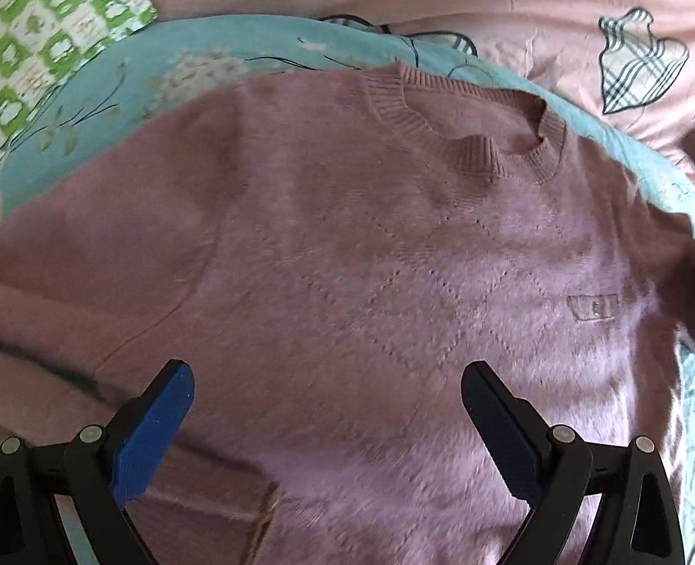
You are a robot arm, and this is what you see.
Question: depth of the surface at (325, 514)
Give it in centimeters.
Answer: 13.3 cm

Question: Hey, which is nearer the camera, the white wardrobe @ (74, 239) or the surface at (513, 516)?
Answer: not found

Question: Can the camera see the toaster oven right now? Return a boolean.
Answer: false

